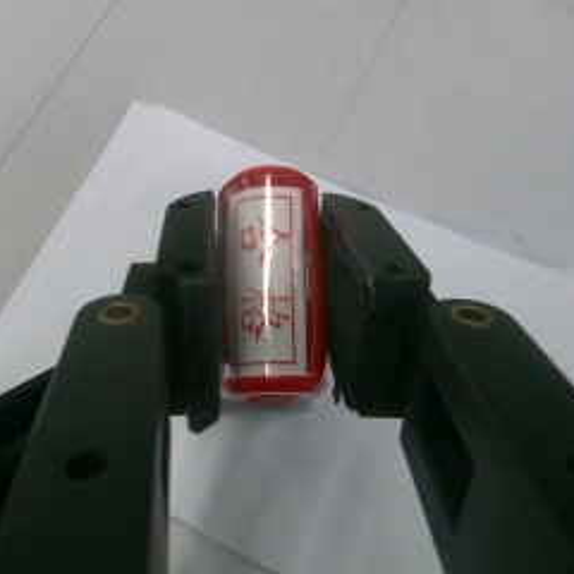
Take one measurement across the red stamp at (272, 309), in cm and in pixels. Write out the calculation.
Real span ~ 4.8 cm
Edges: (267, 165), (275, 395)
Apparent span = sqrt((275 - 267)**2 + (395 - 165)**2) = 230 px
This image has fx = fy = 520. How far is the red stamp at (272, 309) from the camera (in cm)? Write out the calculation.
Depth = focal length * real span / apparent span = 520 * 4.8 / 230 = 10.9 cm
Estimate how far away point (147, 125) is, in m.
0.17
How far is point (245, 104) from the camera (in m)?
0.17
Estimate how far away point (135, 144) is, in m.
0.16
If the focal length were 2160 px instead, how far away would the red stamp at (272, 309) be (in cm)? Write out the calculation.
Depth = focal length * real span / apparent span = 2160 * 4.8 / 230 = 45.1 cm
